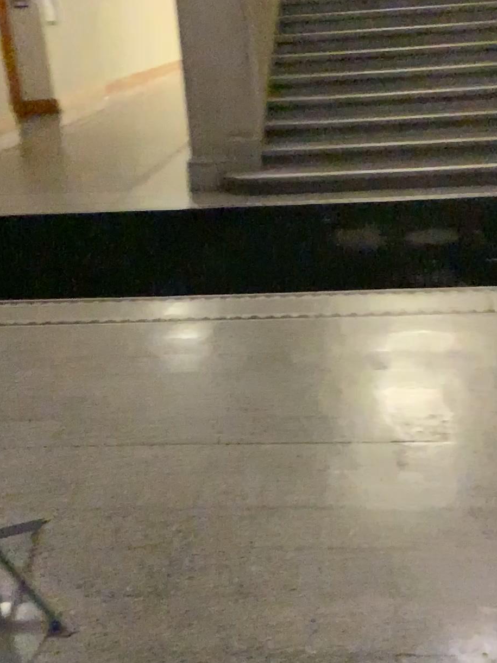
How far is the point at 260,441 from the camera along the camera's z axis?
2997 mm

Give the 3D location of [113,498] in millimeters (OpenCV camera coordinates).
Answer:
(-417, 519, 2721)

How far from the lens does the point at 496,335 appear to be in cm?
366

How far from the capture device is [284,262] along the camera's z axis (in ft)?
16.0

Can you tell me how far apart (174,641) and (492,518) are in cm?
96

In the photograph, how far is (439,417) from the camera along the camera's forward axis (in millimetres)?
3040

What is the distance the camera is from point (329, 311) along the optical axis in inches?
163

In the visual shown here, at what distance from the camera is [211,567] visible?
2.36 m

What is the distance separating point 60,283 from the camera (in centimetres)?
483

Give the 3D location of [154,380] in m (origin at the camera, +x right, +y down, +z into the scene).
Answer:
(-0.38, 0.20, 3.55)

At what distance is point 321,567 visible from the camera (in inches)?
91.1

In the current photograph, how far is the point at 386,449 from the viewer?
2.87 metres

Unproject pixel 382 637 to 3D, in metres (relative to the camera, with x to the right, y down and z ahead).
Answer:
(0.32, 0.72, 2.05)

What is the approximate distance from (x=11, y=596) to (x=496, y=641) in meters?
1.23
